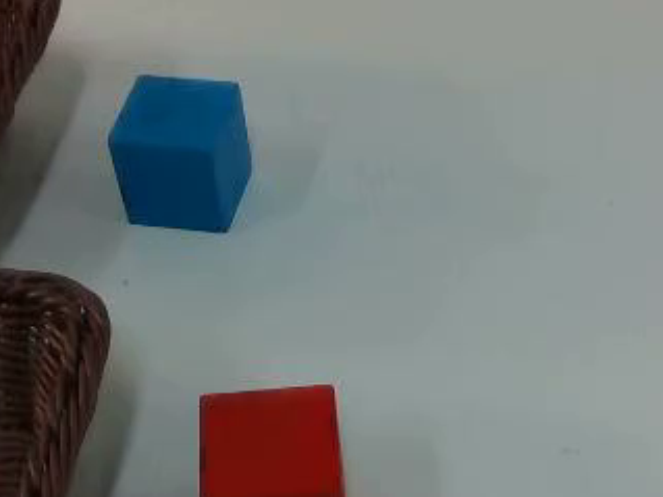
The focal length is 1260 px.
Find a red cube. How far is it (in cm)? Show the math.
Location: (275, 479)
Endpoints: (201, 487), (341, 475)
Apparent size = √((341 − 201)² + (487 − 475)²) = 141 px
Physical size ≈ 4.8 cm
Distance from the camera = focal length × physical size ÷ apparent size = 1260 × 4.8 ÷ 141 = 42.9 cm
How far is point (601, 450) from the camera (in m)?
0.496
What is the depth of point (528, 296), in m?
0.554
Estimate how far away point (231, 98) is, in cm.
57.6
